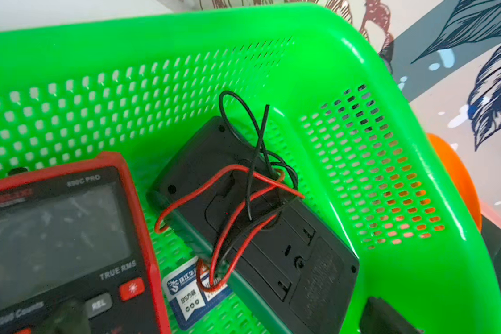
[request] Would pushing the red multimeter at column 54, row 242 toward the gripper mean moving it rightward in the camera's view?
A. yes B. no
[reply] A
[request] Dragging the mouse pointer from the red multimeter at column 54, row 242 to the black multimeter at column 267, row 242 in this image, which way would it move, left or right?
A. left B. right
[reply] B
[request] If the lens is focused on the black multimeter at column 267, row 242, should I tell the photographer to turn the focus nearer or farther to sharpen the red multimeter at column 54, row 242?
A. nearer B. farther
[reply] A
